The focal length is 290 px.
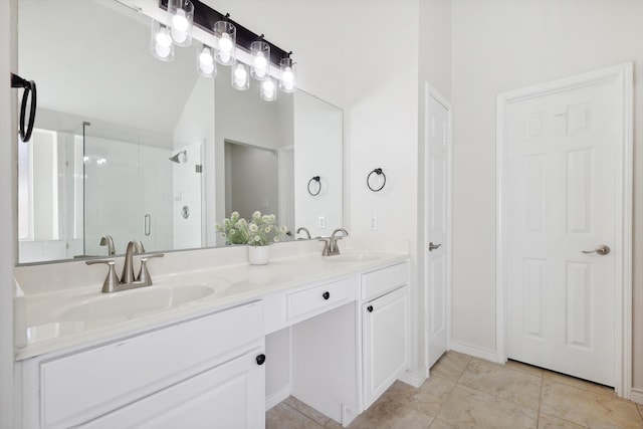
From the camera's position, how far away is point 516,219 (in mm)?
2221

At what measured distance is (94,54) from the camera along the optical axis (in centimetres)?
113

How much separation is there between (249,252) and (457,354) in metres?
1.94

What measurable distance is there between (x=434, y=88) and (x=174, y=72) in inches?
67.5

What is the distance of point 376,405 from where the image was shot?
1760 mm

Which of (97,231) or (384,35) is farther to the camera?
(384,35)

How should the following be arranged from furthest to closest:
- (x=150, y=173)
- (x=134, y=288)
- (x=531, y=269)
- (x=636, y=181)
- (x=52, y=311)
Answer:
(x=531, y=269)
(x=636, y=181)
(x=150, y=173)
(x=134, y=288)
(x=52, y=311)

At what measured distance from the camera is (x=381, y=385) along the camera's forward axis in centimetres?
165

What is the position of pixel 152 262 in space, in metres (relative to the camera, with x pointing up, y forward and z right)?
(-0.20, 1.24, -0.72)

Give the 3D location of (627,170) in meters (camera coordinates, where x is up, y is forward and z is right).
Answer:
(0.27, 1.76, 1.85)

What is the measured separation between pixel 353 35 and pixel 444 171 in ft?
4.25

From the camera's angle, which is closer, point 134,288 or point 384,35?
point 134,288

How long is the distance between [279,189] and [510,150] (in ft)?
5.84

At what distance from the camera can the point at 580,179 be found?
77.7 inches

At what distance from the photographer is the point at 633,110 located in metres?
1.75

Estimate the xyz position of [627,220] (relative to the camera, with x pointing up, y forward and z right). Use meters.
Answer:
(-0.04, 1.77, 1.85)

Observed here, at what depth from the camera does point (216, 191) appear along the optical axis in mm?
1527

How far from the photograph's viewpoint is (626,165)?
176 cm

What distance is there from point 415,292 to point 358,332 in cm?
64

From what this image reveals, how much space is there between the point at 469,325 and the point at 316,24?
2.58 metres

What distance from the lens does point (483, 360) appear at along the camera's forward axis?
2270 mm

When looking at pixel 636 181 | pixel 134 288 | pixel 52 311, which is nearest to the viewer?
pixel 52 311

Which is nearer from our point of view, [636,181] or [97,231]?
[97,231]
